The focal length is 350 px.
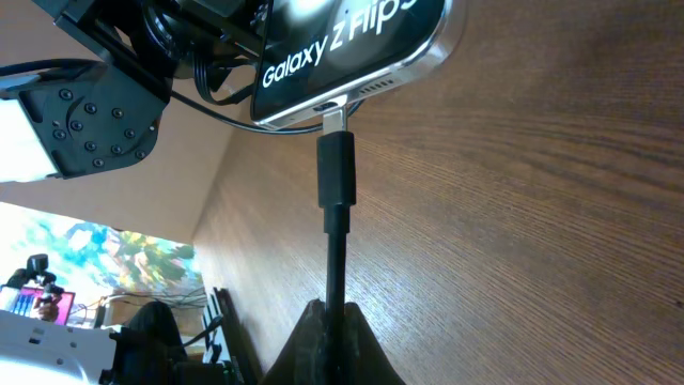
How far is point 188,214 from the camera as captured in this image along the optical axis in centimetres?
88.0

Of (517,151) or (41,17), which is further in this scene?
(41,17)

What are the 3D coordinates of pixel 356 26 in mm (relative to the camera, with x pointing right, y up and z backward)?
(4, 39, -82)

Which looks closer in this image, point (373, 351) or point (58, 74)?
point (373, 351)

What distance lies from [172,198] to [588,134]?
85.8 cm

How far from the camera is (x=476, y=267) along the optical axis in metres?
0.229

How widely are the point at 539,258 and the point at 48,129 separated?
11.70 inches

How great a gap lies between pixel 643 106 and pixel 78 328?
472 mm

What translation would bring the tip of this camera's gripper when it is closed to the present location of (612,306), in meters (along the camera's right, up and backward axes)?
(0.132, -0.020, -0.070)

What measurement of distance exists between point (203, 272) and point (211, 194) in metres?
0.221

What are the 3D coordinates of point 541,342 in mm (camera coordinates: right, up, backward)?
(109, -81, -185)

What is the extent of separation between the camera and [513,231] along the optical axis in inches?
8.47

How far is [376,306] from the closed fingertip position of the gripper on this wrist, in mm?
209

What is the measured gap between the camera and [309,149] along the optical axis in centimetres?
48.7

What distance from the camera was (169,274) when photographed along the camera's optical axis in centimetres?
242.9

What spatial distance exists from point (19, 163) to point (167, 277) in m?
2.517

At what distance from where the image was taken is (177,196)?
85.6 centimetres

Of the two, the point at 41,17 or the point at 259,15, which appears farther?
the point at 41,17

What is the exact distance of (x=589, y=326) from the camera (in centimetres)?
17.0

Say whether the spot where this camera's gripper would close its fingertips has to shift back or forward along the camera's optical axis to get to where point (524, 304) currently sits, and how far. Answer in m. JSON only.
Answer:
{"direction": "forward", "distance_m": 0.103}

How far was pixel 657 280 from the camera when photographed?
0.155 m

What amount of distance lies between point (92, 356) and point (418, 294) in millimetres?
304

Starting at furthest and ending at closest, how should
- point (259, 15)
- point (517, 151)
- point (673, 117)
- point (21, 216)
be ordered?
1. point (21, 216)
2. point (517, 151)
3. point (673, 117)
4. point (259, 15)

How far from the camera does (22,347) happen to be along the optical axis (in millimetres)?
287

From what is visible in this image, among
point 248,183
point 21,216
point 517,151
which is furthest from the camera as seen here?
point 21,216

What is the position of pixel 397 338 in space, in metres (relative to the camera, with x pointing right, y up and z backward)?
(0.044, -0.113, -0.265)

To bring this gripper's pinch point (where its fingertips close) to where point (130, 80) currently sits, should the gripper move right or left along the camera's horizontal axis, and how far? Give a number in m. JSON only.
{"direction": "left", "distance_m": 0.124}
